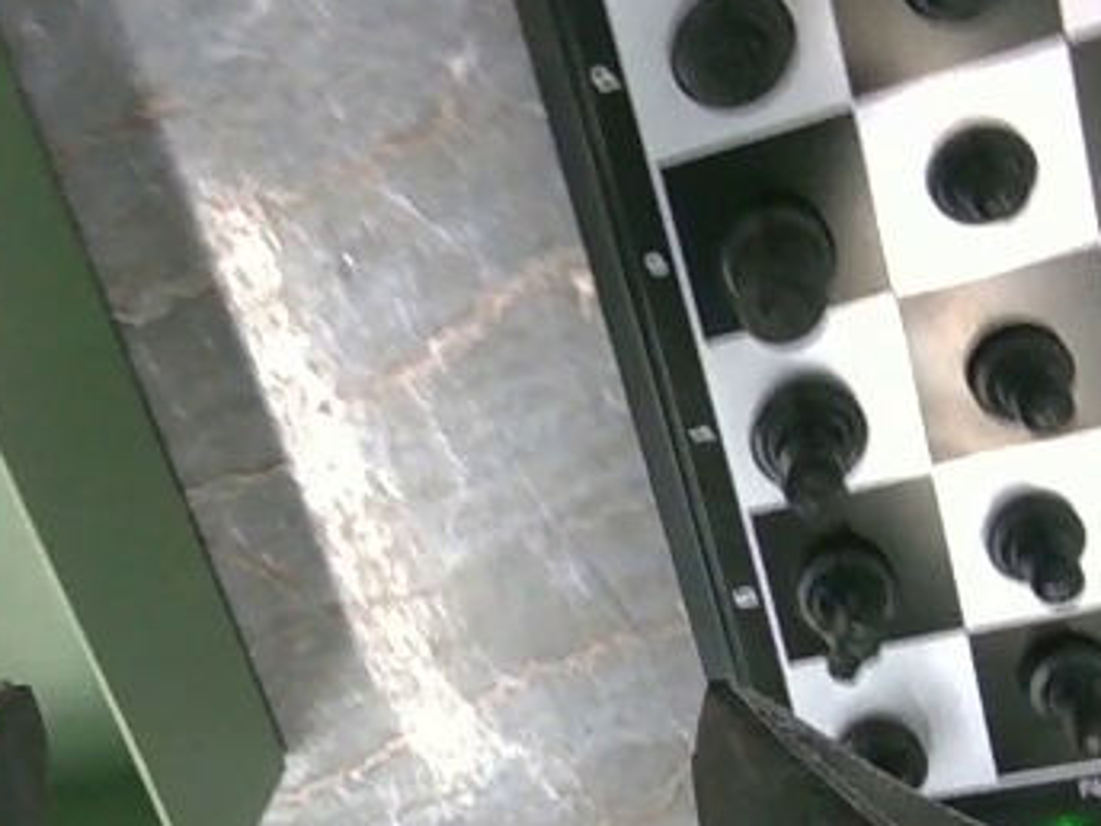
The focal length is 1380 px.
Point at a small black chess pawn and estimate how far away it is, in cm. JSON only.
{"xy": [1064, 664], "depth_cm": 23.9}
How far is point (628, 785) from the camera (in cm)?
29.3
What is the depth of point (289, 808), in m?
0.31
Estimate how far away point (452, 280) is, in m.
0.26
